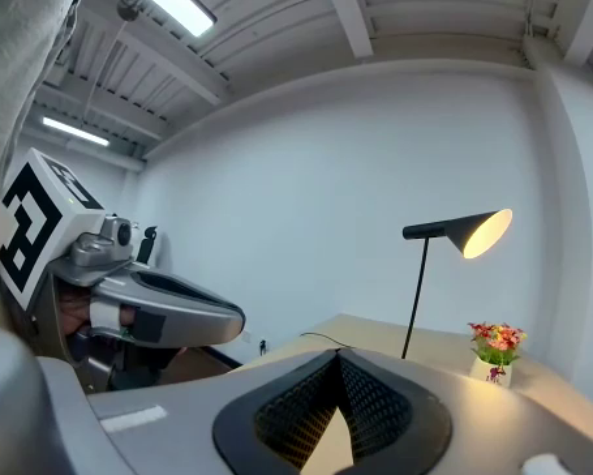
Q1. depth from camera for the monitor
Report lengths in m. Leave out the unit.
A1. not found

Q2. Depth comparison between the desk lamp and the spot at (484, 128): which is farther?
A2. spot at (484, 128)

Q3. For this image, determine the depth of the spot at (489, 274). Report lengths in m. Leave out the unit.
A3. 0.71

